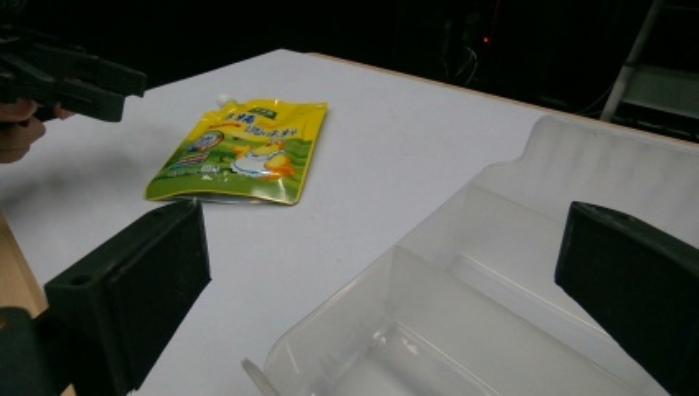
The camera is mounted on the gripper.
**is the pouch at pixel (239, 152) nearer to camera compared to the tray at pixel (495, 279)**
No

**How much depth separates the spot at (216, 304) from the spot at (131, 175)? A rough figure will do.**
That's about 13 centimeters.

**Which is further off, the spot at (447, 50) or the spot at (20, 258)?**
The spot at (447, 50), it's more distant.

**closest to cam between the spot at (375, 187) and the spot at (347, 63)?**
I'd say the spot at (375, 187).

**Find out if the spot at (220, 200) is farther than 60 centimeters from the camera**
No

